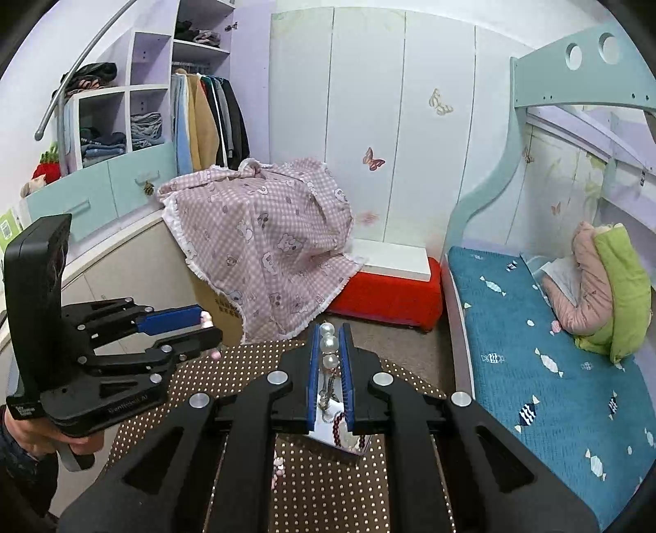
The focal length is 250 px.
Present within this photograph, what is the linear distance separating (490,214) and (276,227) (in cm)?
120.0

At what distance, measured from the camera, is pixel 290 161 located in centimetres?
131.3

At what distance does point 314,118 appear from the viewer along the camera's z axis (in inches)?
49.22

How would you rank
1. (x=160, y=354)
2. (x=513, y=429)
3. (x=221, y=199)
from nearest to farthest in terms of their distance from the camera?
(x=160, y=354), (x=513, y=429), (x=221, y=199)

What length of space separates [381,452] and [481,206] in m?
1.392

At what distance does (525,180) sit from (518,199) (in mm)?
129

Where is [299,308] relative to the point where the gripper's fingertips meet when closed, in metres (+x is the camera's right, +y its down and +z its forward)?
(-0.124, 0.146, 0.973)

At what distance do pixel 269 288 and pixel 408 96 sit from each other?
117.7 centimetres

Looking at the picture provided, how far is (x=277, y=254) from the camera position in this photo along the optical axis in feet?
3.109

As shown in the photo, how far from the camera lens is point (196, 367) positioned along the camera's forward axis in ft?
1.238

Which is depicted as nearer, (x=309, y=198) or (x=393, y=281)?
(x=309, y=198)

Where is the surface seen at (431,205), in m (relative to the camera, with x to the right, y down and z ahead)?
(0.594, -0.354, 1.339)

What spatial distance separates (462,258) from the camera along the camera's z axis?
50.10 inches

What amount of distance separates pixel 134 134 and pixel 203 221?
1.755 ft

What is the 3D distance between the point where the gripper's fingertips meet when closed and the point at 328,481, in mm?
258

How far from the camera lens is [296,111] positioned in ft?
4.091

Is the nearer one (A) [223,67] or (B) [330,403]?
(B) [330,403]

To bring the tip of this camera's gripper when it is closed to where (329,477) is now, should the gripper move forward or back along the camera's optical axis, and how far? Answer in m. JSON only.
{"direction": "forward", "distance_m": 0.111}

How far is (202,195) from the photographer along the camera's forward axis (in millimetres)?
867

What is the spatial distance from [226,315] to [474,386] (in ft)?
3.505

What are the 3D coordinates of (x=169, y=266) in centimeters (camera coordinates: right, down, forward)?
(-68.9, -0.1, 94.9)

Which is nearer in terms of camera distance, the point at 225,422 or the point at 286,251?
the point at 225,422

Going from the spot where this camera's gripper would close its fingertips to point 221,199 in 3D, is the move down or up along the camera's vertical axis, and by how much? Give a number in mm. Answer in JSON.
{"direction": "up", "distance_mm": 273}

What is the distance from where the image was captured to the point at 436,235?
1424 mm

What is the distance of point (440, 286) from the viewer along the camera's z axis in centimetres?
124.0

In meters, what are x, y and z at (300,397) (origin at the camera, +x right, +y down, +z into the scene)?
(-0.008, 0.041, 0.071)

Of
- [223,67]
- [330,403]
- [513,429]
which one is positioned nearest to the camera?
[330,403]
